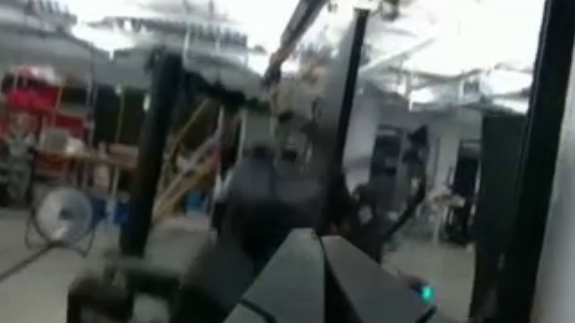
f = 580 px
Does point (x=49, y=148) fall at a range of less than 2 m from the camera? Nope
What's the camera depth reading for point (x=70, y=237)? Close to 3.58 m.
What's the range from the camera to point (x=406, y=29)? About 3.80 m from the camera.
If you measured straight from point (x=42, y=99) to point (x=406, y=29) with a ruler, what would you get? Roughly 2.40 m in a straight line.
I'm wondering how far point (x=430, y=76) is from point (x=256, y=320). 3.88 m or so.
is point (x=430, y=76) nearer to camera compared to point (x=256, y=320) Nope
Range to point (x=42, y=99)? The depth is 3.69 m.
